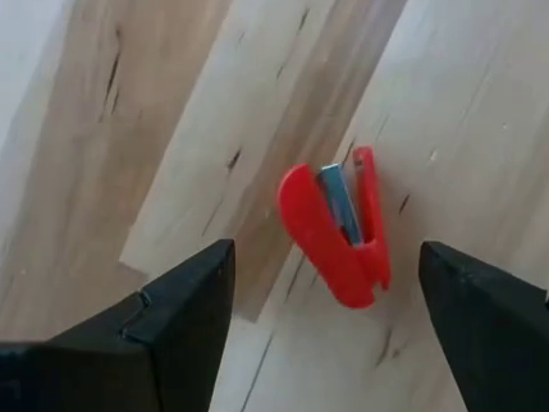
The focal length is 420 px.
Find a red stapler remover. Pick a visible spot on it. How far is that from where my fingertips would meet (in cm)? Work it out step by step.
Where the fingertips would meet: at (327, 264), depth ≈ 11.0 cm
Red stapler remover: at (342, 245), depth ≈ 10.4 cm
Forward = object depth − fingertip depth = 10.4 − 11.0 = -0.6 cm
Right of the fingertips ≈ 0.3 cm
Down from the fingertips ≈ -0.6 cm
Distance = √(forward² + right² + down²) = √((-0.6)² + 0.3² + (-0.6)²) = 0.9 cm
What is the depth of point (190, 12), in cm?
11.6
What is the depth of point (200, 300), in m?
0.08
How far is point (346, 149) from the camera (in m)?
0.12
